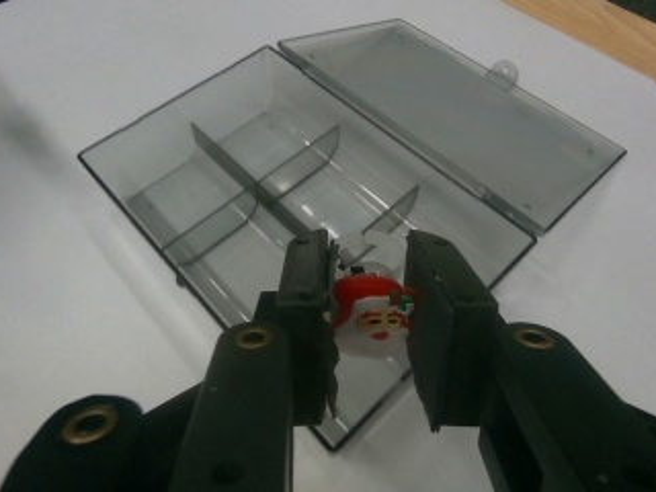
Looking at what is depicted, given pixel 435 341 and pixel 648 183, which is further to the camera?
pixel 648 183

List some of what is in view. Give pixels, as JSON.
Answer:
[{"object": "clear plastic compartment box", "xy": [228, 195]}]

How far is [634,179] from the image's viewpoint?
26.3 cm

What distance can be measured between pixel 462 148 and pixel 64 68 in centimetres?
28.3

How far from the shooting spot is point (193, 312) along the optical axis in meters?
0.222

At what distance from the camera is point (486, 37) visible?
0.331 meters

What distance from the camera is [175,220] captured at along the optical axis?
248 mm

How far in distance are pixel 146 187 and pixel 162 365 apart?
4.23 inches

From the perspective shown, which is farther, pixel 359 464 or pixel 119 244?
pixel 119 244

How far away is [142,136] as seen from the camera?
0.234 meters

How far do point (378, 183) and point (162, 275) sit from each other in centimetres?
12.7

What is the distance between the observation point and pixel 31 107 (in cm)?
29.5

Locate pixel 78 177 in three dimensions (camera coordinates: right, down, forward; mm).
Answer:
(-150, -41, 265)

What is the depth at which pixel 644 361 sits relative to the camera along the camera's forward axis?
0.686 ft

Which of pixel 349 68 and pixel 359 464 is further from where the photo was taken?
pixel 349 68

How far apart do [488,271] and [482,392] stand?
0.157 meters

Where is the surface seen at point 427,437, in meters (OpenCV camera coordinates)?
(0.043, 0.083, 0.193)

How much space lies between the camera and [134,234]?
9.64 inches
